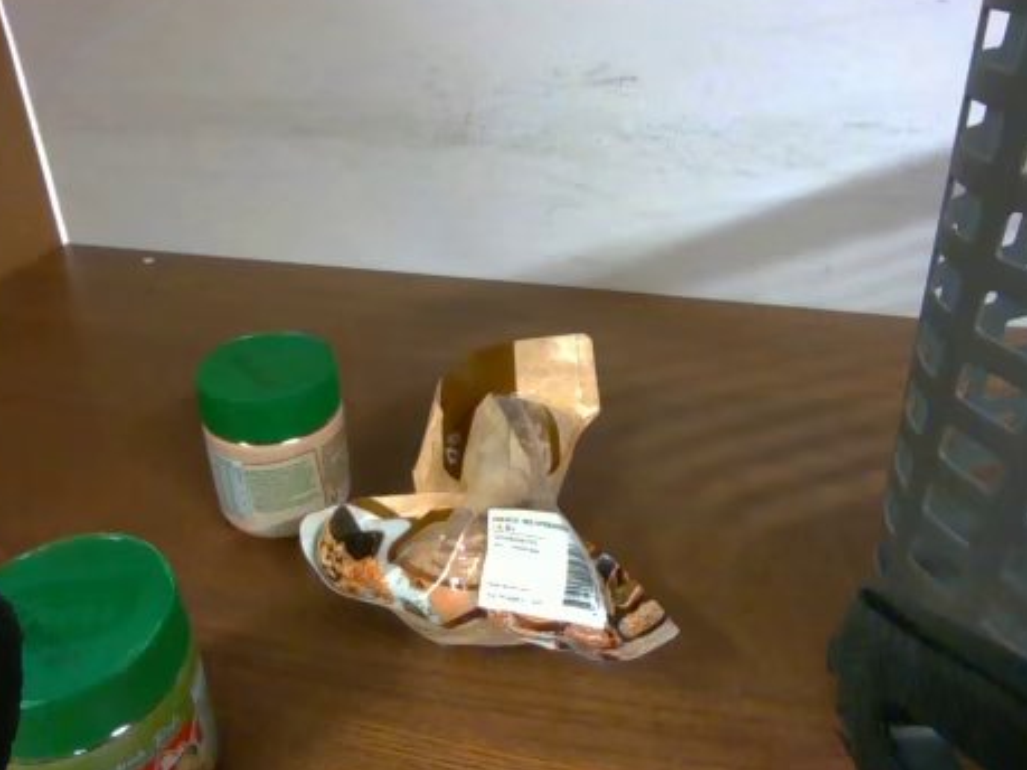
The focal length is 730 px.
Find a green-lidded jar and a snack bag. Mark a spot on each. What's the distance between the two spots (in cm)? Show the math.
Green-lidded jar: pixel (267, 381), depth: about 33.4 cm
Snack bag: pixel (464, 553), depth: about 27.7 cm
Gap across the image: about 11.2 cm
Depth gap = 33.4 - 27.7 = 5.7 cm
Straight-line distance = sqrt(gap across the image^2 + depth gap^2) = sqrt(11.2^2 + 5.7^2) = 12.6 cm
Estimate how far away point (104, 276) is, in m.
0.655
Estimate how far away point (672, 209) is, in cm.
58.2
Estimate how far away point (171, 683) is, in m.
0.220
